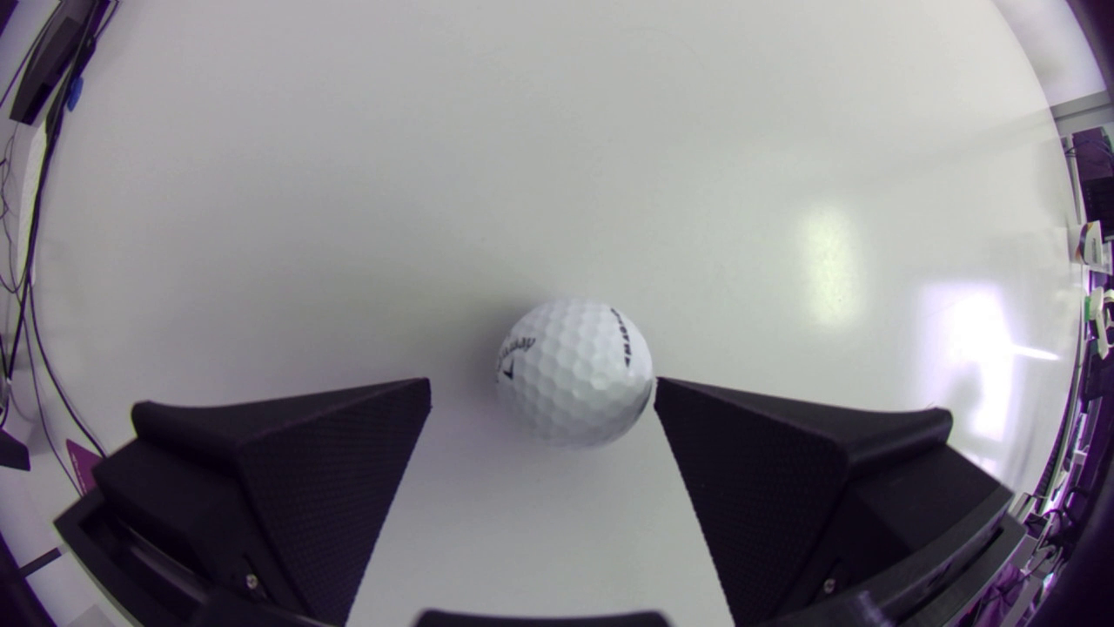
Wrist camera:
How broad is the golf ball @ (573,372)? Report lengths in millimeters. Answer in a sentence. Width-wise, the golf ball @ (573,372) comes in at 41mm.
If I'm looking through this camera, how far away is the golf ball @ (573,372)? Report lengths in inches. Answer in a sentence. The golf ball @ (573,372) is at a depth of 3.7in.
